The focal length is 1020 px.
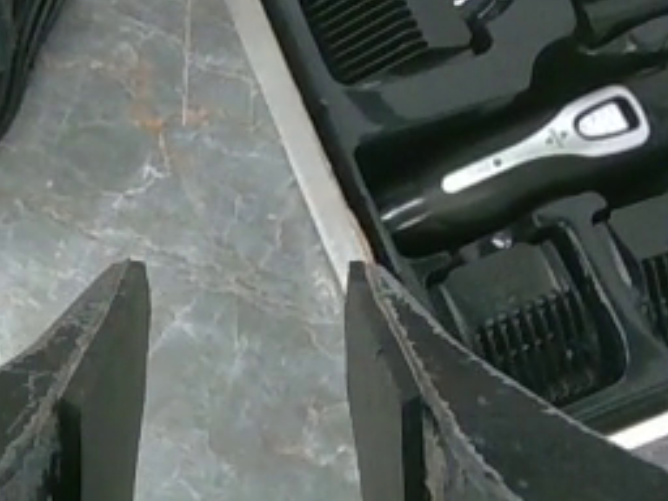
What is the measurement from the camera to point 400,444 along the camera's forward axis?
0.327 feet

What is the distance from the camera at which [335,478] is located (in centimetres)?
36.9

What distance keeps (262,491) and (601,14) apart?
0.213m

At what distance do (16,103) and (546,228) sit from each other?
8.13 inches

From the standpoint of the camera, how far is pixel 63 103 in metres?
0.400

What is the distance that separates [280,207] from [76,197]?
79mm

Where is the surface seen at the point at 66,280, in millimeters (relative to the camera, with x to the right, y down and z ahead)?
(-100, 11, 380)

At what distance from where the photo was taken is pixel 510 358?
1.109ft

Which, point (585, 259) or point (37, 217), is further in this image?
point (37, 217)

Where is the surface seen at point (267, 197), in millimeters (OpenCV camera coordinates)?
(-26, -21, 397)

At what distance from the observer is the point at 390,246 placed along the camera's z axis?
0.334m

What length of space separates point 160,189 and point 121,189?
0.60 inches

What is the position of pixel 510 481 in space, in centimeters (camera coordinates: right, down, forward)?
(1.3, 1.7, 7.9)

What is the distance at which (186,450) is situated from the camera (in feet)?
1.203

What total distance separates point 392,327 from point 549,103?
0.272 meters

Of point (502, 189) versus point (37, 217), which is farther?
point (37, 217)

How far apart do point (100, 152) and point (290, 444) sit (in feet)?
0.439

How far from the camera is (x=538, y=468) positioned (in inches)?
3.21

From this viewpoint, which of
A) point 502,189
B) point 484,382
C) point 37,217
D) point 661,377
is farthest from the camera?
point 37,217

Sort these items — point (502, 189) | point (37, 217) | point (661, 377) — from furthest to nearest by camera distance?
point (37, 217) → point (502, 189) → point (661, 377)

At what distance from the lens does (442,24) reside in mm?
376

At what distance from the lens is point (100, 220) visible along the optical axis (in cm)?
38.8
